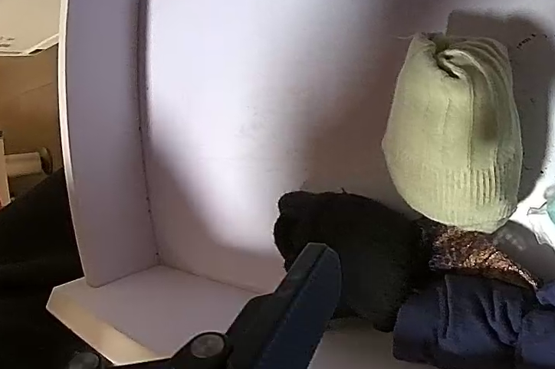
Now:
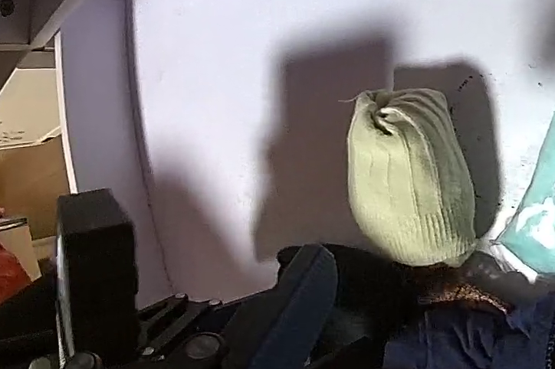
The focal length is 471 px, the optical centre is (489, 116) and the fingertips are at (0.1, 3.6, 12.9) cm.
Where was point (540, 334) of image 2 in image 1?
out of view
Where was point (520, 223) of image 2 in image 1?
out of view
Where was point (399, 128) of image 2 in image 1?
[466, 73]
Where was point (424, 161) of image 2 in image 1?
[488, 112]
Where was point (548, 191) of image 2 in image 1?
out of view
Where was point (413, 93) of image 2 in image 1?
[477, 41]
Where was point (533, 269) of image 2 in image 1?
out of view
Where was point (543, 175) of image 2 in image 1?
out of view
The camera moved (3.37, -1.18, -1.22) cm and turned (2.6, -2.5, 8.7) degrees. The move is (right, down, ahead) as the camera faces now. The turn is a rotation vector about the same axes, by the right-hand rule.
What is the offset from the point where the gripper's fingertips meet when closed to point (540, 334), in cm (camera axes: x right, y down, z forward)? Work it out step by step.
Same point in image 1: out of view, so can't triangulate
Estimated depth: about 17.4 cm
Right of the camera: about 2.0 cm
Down from the camera: about 8.8 cm
From the fingertips = (right, down, depth) - fingertips = (2.0, 8.8, 17.4) - (0.1, 3.6, 12.9) = (1.9, 5.2, 4.5) cm
Between the fingers? no
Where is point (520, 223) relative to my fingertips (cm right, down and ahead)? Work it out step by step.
Same point in image 1: out of view, so can't triangulate
Estimated depth: about 19.6 cm
Right of the camera = (x - centre x) * depth / focal length = (520 - 489) * 19.6 / 471 = 1.3 cm
Down from the camera = (y - centre y) * depth / focal length = (223 - 116) * 19.6 / 471 = 4.5 cm
From the fingertips = (right, down, depth) - fingertips = (1.3, 4.5, 19.6) - (0.1, 3.6, 12.9) = (1.2, 0.9, 6.7) cm
Between the fingers? no
